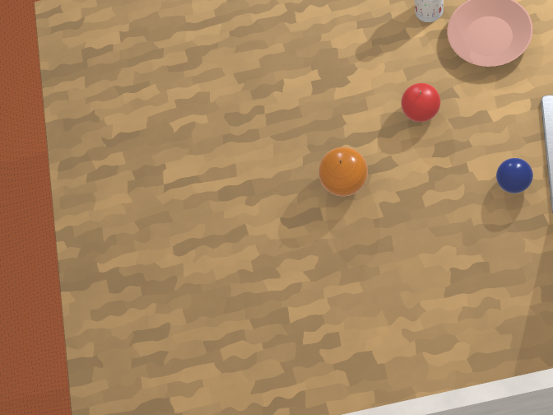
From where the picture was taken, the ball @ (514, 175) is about 1.3 m away.
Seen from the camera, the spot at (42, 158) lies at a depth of 2.4 m.
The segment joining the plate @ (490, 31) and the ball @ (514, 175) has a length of 0.3 m.
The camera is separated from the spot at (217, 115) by 1.4 m.
